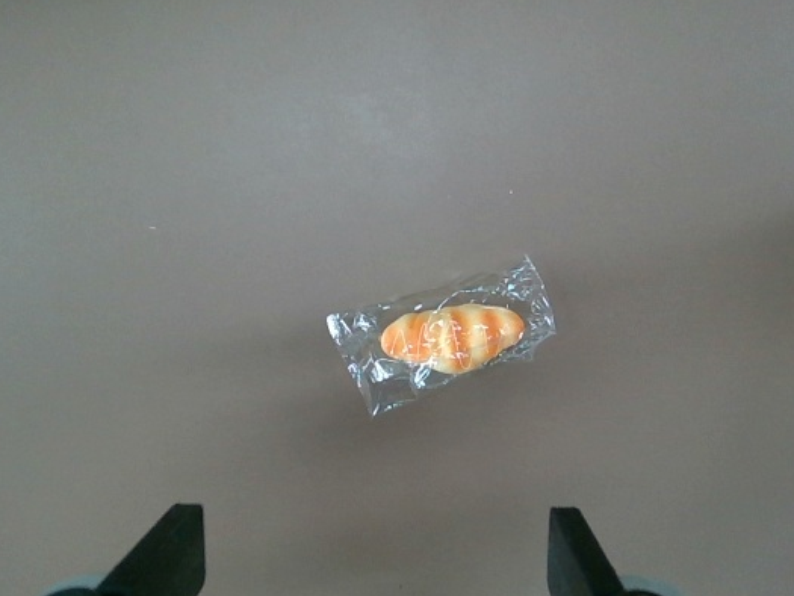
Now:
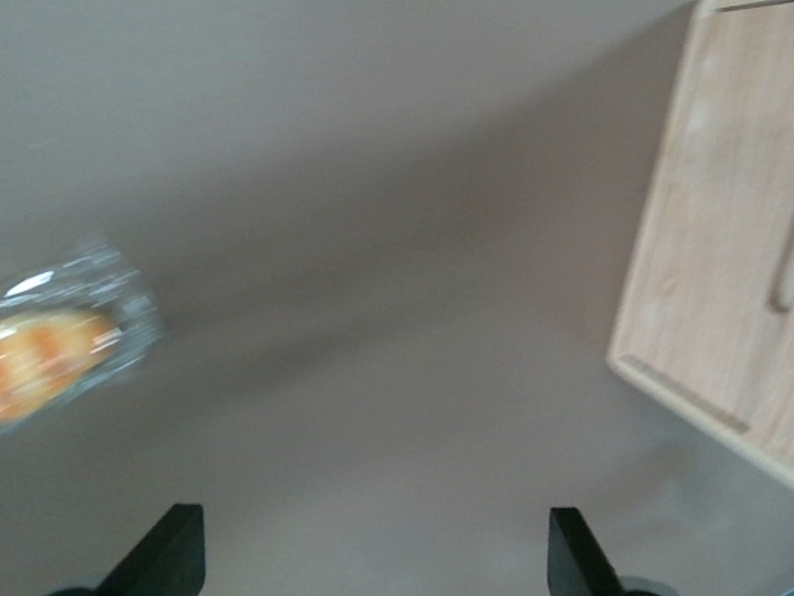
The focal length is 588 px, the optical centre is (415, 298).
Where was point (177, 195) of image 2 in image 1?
[583, 235]
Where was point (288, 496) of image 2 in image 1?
[614, 491]
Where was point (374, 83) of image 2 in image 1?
[736, 166]
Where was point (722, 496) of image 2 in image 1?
out of view
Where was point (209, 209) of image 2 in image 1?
[602, 247]
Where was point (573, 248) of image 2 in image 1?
out of view
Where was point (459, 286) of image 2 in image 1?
[785, 336]
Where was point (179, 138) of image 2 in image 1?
[593, 195]
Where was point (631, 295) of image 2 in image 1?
out of view
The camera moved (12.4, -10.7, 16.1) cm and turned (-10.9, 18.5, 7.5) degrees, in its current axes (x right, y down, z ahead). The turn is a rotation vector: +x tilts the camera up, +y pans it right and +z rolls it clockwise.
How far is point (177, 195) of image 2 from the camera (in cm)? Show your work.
In image 1: (583, 235)
Lens distortion: small
With the camera's turn undone = (583, 235) rotated by (10.9, -18.5, -7.5) degrees = (374, 113)
Disparity in x = 374 - 177 = 197 px
Pixels from centre = 374 - 415 = -41 px
Depth = (focal length × move right - pixels from centre × move ahead) / disparity = (588 × 12.4 - (-41) × 16.1) / 197 = (7291.2 - (-660.1)) / 197 = 7951.3 / 197 = 40.4 cm
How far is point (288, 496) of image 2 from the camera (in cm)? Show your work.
In image 1: (614, 491)
Lens distortion: small
With the camera's turn undone = (614, 491) rotated by (10.9, -18.5, -7.5) degrees = (427, 352)
Disparity in y = 352 - 496 = -144 px
Pixels from centre = 352 - 298 = 54 px
Depth = (focal length × move down - pixels from centre × move ahead) / disparity = (588 × (-10.7) - 54 × 16.1) / (-144) = (-6291.6 - 869.4) / (-144) = -7161 / (-144) = 49.7 cm
